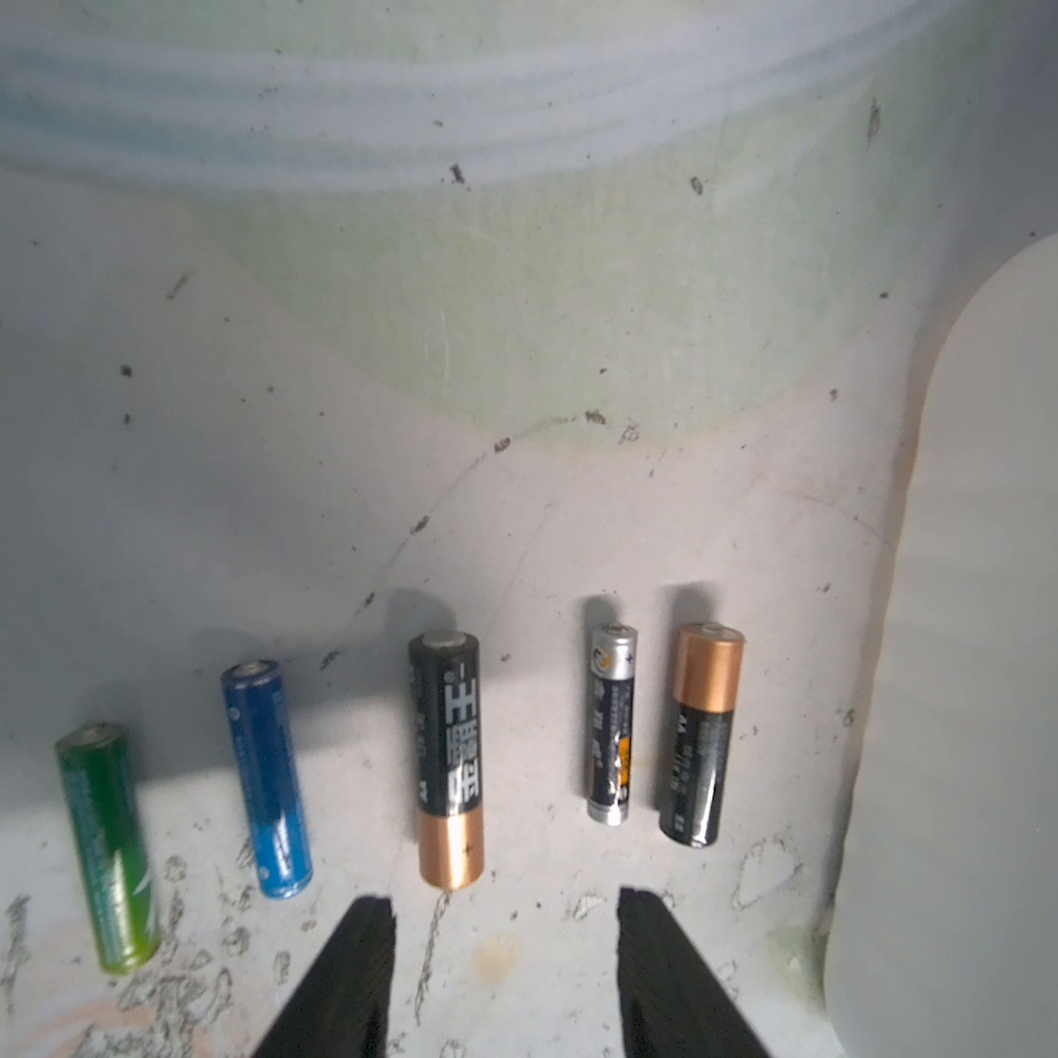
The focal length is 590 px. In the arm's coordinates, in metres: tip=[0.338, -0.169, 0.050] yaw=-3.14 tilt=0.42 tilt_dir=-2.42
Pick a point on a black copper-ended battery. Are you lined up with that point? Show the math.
Black copper-ended battery: at (443, 651)
Going straight down, the gripper lands at: (466, 807)
Offset right in the image ≈ -0.004 m
Offset up in the image ≈ 0.030 m
Image right, in the arm's axes = (cos(yaw), sin(yaw)) = (cos(-3.14), sin(-3.14)) = (-1.000, -0.002)
Image up, in the arm's axes = (-sin(yaw), cos(yaw)) = (0.002, -1.000)
Move = offset right × image right + offset up × image up = -0.004 × (-1.000, -0.002) + 0.030 × (0.002, -1.000) = (0.004, -0.030) m
New position = tip + move = (0.338, -0.169) + (0.004, -0.030) = (0.342, -0.199) m
Distance to move = √(0.004² + (-0.030)²) = 0.030 m
Lined up (within 0.02 m)? 0.030 ≥ 0.02, so no
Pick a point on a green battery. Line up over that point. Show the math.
Green battery: at (96, 747)
Going straight down, the gripper lands at: (466, 807)
Offset right in the image ≈ -0.063 m
Offset up in the image ≈ 0.019 m
Image right, in the arm's axes = (cos(yaw), sin(yaw)) = (cos(-3.14), sin(-3.14)) = (-1.000, -0.002)
Image up, in the arm's axes = (-sin(yaw), cos(yaw)) = (0.002, -1.000)
Move = offset right × image right + offset up × image up = -0.063 × (-1.000, -0.002) + 0.019 × (0.002, -1.000) = (0.063, -0.019) m
New position = tip + move = (0.338, -0.169) + (0.063, -0.019) = (0.401, -0.188) m
Distance to move = √(0.063² + (-0.019)²) = 0.066 m
Already lined up (within 0.02 m)? 0.066 ≥ 0.02, so no
